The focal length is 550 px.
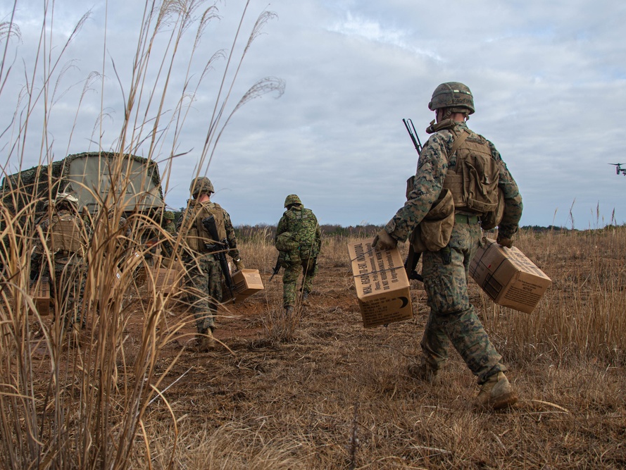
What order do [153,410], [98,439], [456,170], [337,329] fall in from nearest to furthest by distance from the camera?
[98,439]
[153,410]
[456,170]
[337,329]

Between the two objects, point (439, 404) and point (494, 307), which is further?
point (494, 307)

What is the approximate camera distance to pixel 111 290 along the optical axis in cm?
171

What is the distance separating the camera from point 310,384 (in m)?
3.83

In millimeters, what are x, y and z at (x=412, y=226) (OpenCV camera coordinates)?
(595, -50, 3310)

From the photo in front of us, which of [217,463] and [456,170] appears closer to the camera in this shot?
[217,463]

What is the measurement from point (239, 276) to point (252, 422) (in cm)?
297

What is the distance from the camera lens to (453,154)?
350 centimetres

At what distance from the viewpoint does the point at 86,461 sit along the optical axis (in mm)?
1731

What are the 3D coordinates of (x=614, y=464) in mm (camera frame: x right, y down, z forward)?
(1341, 1021, 2453)

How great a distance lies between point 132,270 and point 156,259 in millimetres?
180

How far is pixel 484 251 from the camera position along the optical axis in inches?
154

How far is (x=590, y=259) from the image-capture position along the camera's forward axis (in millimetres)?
5126

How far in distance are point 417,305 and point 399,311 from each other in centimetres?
423

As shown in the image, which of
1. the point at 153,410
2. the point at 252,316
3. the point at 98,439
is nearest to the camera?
the point at 98,439

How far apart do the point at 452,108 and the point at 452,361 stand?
6.41 feet

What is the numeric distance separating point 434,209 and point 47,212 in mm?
2227

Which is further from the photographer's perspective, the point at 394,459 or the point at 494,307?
the point at 494,307

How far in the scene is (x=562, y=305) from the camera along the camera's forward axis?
452cm

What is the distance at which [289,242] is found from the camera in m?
8.02

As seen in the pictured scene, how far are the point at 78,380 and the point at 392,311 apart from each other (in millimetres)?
1860

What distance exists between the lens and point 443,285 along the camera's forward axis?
11.0 ft

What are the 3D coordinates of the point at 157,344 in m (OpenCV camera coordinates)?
(-0.50, 0.35, 1.79)
